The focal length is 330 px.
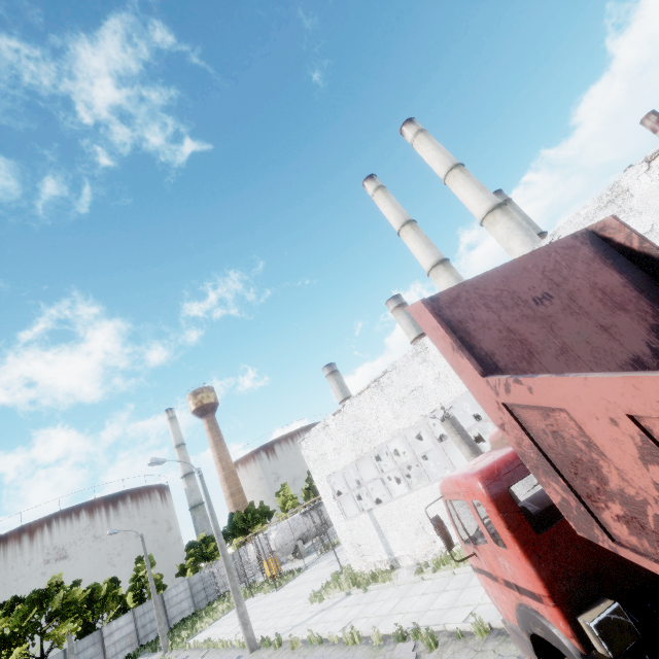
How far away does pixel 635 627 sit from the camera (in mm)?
3824

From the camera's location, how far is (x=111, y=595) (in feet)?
134

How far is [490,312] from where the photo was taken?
3961 millimetres

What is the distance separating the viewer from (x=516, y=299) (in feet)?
13.3

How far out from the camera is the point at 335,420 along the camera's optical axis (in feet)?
61.1

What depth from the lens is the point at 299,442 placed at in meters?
21.1

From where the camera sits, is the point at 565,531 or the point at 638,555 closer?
the point at 638,555

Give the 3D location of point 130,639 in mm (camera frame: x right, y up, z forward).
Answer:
(-20692, -32240, 34219)

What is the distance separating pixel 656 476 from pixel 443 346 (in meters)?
1.92

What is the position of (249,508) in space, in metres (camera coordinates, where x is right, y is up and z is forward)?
(-12.38, -27.72, 51.12)

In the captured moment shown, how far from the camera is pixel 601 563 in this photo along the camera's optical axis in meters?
4.10

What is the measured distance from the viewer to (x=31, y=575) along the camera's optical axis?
2936 inches

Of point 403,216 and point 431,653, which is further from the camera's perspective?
point 403,216

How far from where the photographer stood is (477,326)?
3.86m

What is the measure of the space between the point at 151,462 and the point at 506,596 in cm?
1815

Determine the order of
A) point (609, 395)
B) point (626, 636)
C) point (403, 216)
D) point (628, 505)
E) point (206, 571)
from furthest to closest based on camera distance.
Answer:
point (206, 571)
point (403, 216)
point (626, 636)
point (628, 505)
point (609, 395)

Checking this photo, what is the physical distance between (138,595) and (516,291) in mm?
54150

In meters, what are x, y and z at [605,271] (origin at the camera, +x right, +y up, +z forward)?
(3.59, 0.75, 4.27)

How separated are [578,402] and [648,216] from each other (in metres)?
10.5

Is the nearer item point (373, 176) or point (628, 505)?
point (628, 505)

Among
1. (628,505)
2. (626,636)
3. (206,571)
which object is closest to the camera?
(628,505)

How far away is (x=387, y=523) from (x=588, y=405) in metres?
16.9

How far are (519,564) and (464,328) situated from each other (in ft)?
10.4
